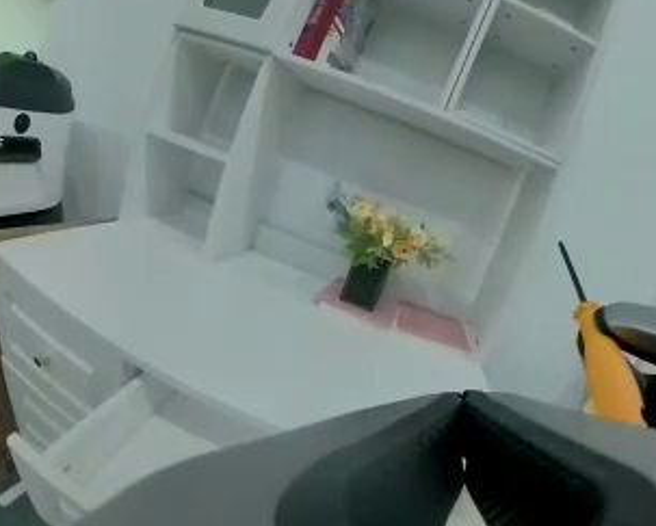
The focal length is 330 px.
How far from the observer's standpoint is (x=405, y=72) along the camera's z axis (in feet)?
2.77

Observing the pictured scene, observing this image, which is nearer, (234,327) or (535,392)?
(234,327)

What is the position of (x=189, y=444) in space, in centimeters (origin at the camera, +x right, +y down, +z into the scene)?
(-23.7, 28.3, 51.8)

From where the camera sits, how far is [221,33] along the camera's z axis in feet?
2.35

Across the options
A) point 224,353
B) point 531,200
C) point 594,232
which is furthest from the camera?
point 594,232

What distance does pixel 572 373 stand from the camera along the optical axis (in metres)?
0.90

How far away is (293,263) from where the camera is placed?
1.04 m

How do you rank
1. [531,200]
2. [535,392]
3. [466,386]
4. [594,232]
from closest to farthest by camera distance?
[466,386] → [531,200] → [594,232] → [535,392]

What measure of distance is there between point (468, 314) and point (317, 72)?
2.593ft

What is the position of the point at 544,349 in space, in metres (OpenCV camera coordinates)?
(0.694, 0.311, 0.908)

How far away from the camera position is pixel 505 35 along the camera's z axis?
0.67 meters

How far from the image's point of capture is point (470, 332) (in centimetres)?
85.5

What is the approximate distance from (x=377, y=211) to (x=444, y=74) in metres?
0.49

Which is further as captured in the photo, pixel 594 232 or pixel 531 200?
pixel 594 232

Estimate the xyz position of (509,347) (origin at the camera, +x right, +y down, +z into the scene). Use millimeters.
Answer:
(570, 292, 937)

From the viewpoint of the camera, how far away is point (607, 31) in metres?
0.46

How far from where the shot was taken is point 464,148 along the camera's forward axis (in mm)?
843

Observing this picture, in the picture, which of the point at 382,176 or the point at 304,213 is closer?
the point at 382,176

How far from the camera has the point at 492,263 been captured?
869mm

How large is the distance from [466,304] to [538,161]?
50.3cm

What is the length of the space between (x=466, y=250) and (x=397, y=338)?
35.9 cm

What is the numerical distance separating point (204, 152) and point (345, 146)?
379 mm

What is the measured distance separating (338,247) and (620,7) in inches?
40.52
